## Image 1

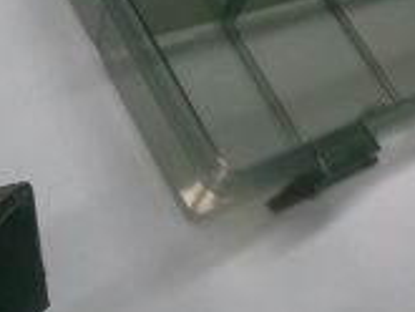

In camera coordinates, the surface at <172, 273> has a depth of 15.4 centimeters.
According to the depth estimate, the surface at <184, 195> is 15.9 centimeters from the camera.
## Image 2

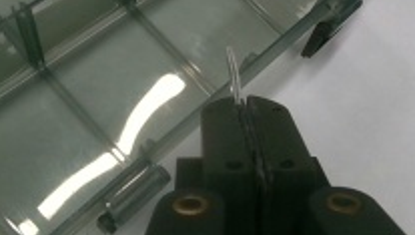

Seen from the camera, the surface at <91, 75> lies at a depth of 18.0 centimeters.
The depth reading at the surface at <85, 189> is 16.5 centimeters.
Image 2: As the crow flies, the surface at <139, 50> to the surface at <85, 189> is 6.4 centimeters.
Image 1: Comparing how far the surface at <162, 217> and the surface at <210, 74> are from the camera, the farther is the surface at <210, 74>.
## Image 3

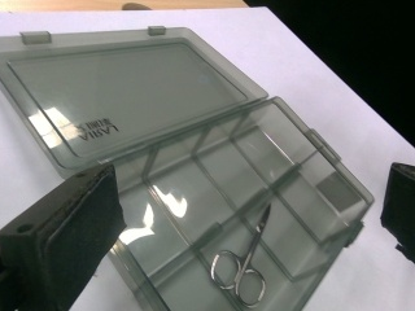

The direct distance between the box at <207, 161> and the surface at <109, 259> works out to 10.9 centimeters.
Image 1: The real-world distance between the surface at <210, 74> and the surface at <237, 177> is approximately 6.6 centimeters.
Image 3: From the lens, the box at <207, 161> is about 24.1 centimeters away.
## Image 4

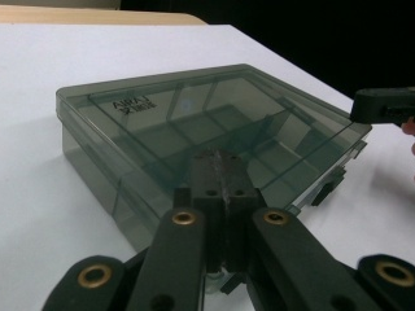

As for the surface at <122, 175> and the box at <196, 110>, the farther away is the box at <196, 110>.
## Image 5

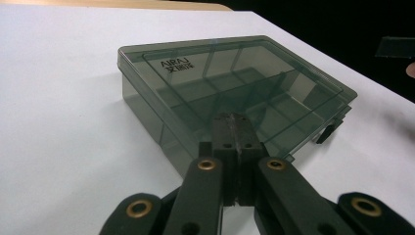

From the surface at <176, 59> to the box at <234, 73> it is 9.7 centimeters.
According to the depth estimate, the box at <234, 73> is 27.5 centimeters from the camera.
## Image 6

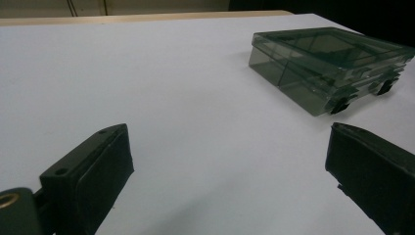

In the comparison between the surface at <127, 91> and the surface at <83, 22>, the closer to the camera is the surface at <127, 91>.
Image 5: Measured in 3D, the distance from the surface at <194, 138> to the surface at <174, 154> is 5.2 centimeters.
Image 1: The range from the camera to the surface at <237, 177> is 12.8 centimeters.
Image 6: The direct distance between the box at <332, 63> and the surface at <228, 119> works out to 12.3 centimeters.
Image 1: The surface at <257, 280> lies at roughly 16.0 centimeters from the camera.
